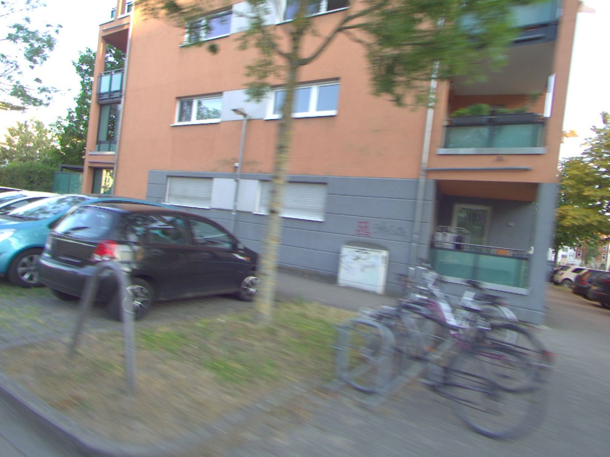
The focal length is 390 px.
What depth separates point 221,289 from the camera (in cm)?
655

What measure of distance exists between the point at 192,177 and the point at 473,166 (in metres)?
9.34

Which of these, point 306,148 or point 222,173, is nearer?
point 306,148

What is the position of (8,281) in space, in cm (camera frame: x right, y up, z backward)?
(-491, -85, -664)

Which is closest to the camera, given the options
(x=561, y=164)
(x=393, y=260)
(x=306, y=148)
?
(x=561, y=164)

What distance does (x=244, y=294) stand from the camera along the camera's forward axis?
717 centimetres

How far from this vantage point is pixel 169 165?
14620 millimetres

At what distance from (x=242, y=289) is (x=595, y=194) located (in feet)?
62.2

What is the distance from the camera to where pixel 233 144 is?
42.2 feet

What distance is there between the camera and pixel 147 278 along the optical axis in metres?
5.54

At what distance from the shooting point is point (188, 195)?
46.5ft

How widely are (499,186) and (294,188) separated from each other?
5411mm

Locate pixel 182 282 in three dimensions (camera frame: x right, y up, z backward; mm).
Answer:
(-1811, -780, -5862)

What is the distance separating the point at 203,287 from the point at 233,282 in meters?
0.70

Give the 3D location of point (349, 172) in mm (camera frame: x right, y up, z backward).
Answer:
(1183, 1427, -10368)

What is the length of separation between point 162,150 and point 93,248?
34.9 feet

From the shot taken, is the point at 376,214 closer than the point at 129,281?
No

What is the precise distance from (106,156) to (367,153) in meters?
12.2

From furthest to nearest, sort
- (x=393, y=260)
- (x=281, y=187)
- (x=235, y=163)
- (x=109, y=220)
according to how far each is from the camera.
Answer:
(x=235, y=163)
(x=393, y=260)
(x=109, y=220)
(x=281, y=187)

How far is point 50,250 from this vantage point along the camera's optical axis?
5513 mm

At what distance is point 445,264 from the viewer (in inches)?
359

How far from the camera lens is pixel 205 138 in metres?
13.6

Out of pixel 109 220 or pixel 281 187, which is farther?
pixel 109 220
